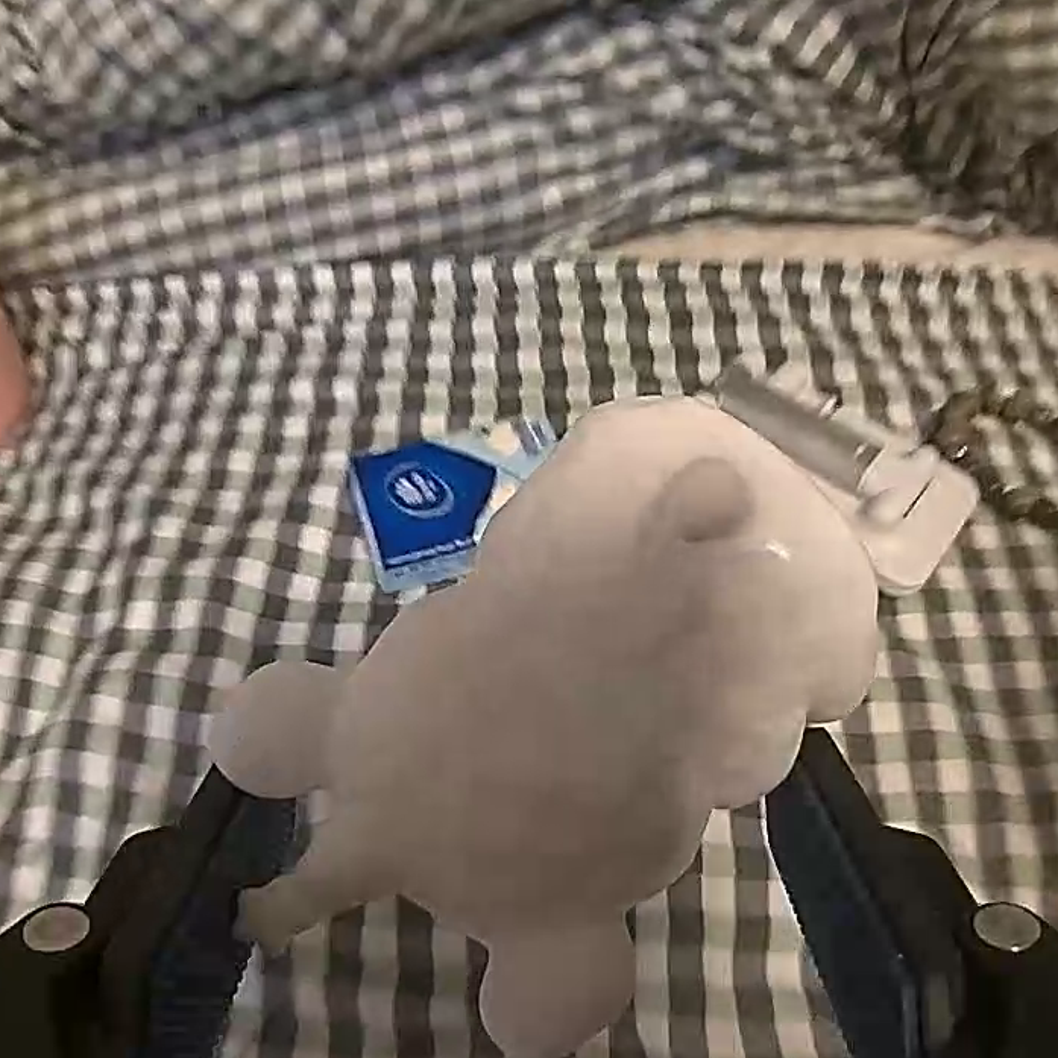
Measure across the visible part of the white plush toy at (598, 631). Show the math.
Real span ≈ 6.5 cm
Edge pixels: (397, 893), (752, 432)
Span in pixels = √((752 − 397)² + (893 − 432)²) = 582 px
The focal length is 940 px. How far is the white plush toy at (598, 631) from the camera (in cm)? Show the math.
Depth = focal length × real span ÷ span in pixels = 940 × 6.5 ÷ 582 = 10.5 cm
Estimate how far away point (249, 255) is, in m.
0.422
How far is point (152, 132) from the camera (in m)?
0.395
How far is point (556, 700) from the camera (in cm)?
9.7
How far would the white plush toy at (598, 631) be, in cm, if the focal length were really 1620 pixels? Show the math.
Depth = focal length × real span ÷ span in pixels = 1620 × 6.5 ÷ 582 = 18.1 cm
